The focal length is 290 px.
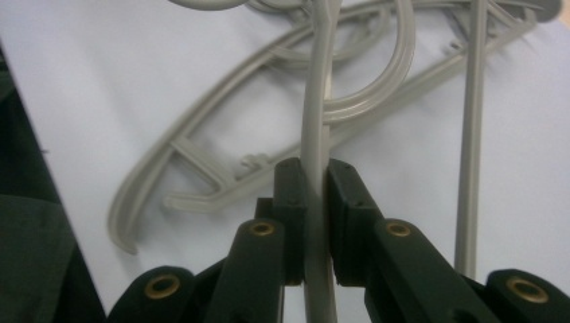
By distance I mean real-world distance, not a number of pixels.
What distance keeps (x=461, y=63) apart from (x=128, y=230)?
12.49 inches

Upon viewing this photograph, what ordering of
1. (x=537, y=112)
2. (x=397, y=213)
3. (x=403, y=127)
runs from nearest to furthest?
(x=397, y=213), (x=403, y=127), (x=537, y=112)

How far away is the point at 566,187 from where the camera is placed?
0.822ft

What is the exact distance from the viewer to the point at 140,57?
238 millimetres

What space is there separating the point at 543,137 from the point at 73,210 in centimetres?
38.8

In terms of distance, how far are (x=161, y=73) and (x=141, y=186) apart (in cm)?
9.5

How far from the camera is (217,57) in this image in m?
0.247

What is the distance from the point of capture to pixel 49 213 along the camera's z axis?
0.809 feet

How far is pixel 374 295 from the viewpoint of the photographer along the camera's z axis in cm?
7.0

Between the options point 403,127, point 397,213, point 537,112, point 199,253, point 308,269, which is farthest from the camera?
point 537,112

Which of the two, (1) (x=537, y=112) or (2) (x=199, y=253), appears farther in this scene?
(1) (x=537, y=112)

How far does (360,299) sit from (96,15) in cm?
30.6

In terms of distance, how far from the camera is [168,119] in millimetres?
224

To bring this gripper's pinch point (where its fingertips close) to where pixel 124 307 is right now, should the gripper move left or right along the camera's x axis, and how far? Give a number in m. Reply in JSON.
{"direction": "left", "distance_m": 0.037}

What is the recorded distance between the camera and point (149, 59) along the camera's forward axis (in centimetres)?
23.8

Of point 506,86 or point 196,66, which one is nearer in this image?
point 196,66

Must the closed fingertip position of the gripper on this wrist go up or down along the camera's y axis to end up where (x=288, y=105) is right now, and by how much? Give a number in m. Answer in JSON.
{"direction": "up", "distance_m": 0.052}

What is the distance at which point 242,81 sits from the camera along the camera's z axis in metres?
0.243

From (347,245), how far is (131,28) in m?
0.259

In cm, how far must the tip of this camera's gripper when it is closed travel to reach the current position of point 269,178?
9.5

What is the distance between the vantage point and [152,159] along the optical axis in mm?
205

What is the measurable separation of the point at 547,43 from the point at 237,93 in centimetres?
32.9

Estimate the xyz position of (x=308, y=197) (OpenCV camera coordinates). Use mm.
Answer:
(8, 12, 95)

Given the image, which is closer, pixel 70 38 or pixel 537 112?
pixel 70 38

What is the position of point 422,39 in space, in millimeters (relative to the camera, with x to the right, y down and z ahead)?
(135, -119, 284)

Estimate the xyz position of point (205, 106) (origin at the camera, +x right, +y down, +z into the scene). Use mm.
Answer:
(-62, -43, 229)

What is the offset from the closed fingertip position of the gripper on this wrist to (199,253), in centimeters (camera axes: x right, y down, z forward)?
(-6.6, 5.5, 8.3)
